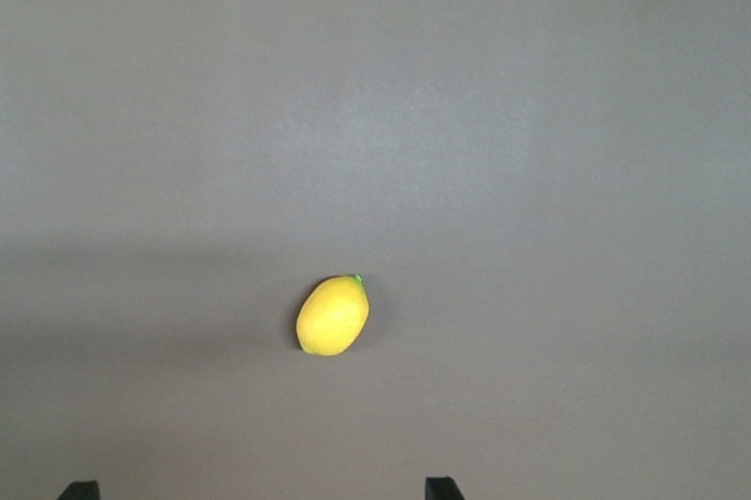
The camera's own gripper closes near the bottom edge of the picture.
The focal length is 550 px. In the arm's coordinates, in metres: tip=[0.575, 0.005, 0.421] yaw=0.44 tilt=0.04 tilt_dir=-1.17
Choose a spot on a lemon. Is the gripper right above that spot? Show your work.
Lemon: at (336, 308)
Spot straight below the gripper: (287, 280)
Error right in the image ≈ 0.047 m
Error up in the image ≈ -0.021 m
Image right, in the arm's axes = (cos(yaw), sin(yaw)) = (cos(0.44), sin(0.44)) = (0.905, 0.426)
Image up, in the arm's axes = (-sin(yaw), cos(yaw)) = (-0.426, 0.905)
Move = error right * image right + error up * image up = 0.047 * (0.905, 0.426) + (-0.021) * (-0.426, 0.905) = (0.051, 0.001) m
Goal = tip + move = (0.575, 0.005) + (0.051, 0.001) = (0.626, 0.006) m
Length of the move = sqrt(0.051^2 + 0.001^2) = 0.051 m
Lined up (within 0.02 m)? 0.051 >= 0.02, so no
